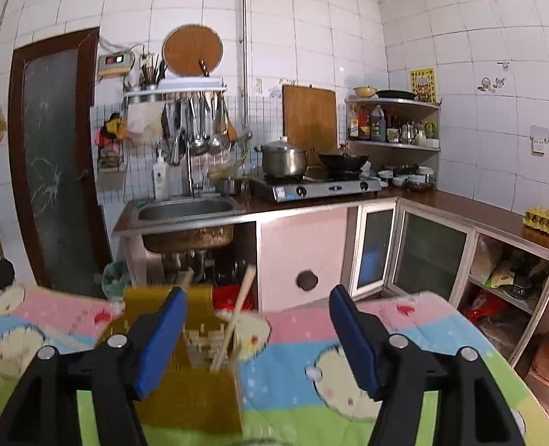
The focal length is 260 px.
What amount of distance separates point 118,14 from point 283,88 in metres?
1.209

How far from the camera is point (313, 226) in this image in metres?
1.339

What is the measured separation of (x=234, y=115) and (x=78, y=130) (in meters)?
0.960

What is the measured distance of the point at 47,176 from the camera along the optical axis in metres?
1.137

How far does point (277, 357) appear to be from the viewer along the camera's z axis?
35.9 centimetres

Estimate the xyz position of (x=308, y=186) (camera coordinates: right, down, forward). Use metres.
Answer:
(0.169, -0.179, 1.284)

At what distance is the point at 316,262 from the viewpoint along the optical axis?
1429 mm

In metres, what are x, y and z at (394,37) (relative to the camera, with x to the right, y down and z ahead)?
(1.092, -1.610, 1.715)

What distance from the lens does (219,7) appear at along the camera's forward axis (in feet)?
4.101

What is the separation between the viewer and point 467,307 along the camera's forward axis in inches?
47.30

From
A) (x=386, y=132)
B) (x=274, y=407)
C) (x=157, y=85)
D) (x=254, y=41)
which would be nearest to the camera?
(x=274, y=407)

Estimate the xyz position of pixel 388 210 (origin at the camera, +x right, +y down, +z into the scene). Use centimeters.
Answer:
(68.2, -7.3, 147.6)

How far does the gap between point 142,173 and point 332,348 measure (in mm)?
1409

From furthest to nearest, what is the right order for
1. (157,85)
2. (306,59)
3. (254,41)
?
(306,59) → (254,41) → (157,85)

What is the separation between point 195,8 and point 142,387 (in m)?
1.849

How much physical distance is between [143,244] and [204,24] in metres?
1.357

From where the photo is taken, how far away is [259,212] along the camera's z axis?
3.759 ft

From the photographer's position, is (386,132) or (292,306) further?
(386,132)

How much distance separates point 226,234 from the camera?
1187 millimetres

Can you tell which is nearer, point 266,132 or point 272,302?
point 272,302

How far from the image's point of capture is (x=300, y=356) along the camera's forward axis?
0.359 meters

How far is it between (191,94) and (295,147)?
675mm

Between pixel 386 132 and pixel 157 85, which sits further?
pixel 386 132
